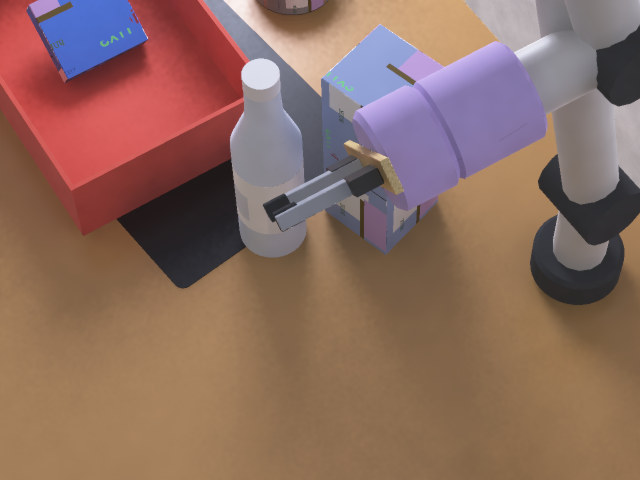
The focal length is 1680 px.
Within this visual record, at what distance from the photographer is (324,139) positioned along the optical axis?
4.651ft

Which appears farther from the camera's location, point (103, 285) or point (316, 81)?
point (316, 81)

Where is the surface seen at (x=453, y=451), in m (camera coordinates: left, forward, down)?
(-0.111, 1.394, 0.175)

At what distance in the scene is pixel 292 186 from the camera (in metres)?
1.408

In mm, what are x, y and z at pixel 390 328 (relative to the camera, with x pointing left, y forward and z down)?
(-61, 1454, 76)

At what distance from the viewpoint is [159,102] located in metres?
1.578

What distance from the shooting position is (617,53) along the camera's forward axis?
1.084m

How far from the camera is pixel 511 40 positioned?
2383mm

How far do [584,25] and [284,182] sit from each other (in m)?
0.387

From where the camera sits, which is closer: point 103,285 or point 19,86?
point 103,285

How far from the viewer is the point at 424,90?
3.562 ft

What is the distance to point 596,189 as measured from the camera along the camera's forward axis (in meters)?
1.321

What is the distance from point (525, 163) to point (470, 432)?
0.276 meters

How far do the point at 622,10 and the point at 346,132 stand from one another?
364 millimetres

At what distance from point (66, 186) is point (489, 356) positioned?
393mm

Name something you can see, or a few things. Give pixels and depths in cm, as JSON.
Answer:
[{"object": "box", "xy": [85, 32], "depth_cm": 157.3}]

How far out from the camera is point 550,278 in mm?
1441

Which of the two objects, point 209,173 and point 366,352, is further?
point 209,173
